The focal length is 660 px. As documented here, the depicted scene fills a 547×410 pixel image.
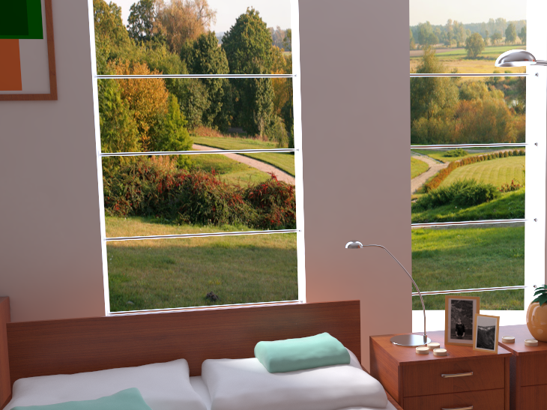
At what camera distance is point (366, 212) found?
305cm

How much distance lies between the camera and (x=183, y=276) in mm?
5031

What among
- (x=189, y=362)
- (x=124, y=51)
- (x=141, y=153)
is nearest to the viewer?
(x=189, y=362)

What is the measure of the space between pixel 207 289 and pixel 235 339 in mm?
2352

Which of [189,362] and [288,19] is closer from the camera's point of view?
[189,362]

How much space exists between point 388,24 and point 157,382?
1.84m

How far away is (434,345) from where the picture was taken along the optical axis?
253cm

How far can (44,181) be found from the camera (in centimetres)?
284

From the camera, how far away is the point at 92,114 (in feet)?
9.36

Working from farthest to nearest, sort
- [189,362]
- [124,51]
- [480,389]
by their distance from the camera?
[124,51] → [189,362] → [480,389]

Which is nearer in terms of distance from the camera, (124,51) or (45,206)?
(45,206)

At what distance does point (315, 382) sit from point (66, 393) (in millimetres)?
854

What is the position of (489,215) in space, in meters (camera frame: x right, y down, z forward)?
(1.65, 0.08, 5.01)

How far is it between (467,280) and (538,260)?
6.07 ft

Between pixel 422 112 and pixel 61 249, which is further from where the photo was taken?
pixel 422 112

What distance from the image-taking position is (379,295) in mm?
3090

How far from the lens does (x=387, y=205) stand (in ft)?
10.1

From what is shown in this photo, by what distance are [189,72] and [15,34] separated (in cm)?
223

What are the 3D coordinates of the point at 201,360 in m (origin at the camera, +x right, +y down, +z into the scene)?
(-0.30, 0.64, 2.73)

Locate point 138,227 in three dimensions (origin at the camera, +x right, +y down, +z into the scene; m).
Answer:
(-0.99, 0.17, 4.93)

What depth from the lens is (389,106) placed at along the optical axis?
9.97 ft

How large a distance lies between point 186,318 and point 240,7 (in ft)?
9.76

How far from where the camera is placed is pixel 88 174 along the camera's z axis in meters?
2.87
